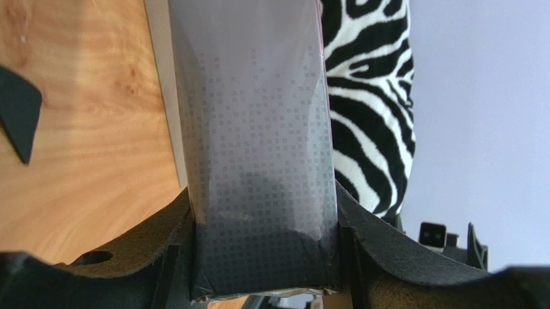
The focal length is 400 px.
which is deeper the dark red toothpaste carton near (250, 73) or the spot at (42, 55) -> the spot at (42, 55)
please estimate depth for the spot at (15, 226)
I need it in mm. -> 166 mm
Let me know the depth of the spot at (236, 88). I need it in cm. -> 10.2 cm
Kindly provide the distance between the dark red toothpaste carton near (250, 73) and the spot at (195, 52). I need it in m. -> 0.015 m
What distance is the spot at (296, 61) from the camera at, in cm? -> 10.4 cm
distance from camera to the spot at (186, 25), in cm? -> 10.2 cm
